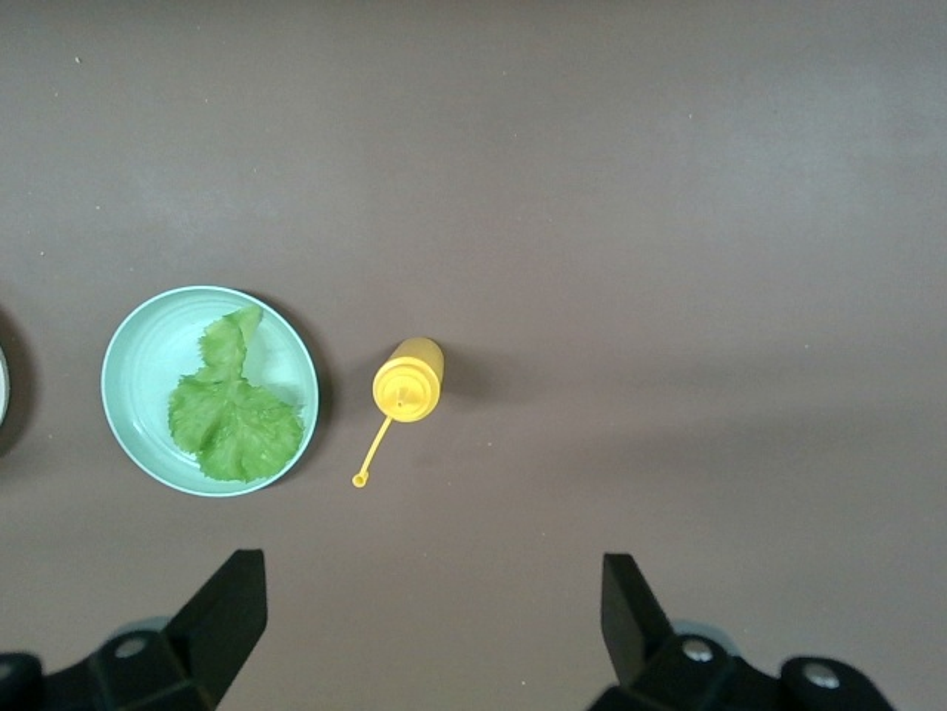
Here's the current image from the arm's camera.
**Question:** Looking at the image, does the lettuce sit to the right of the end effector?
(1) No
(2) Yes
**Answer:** (1) No

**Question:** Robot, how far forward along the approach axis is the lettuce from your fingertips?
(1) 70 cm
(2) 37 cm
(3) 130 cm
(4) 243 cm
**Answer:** (2) 37 cm

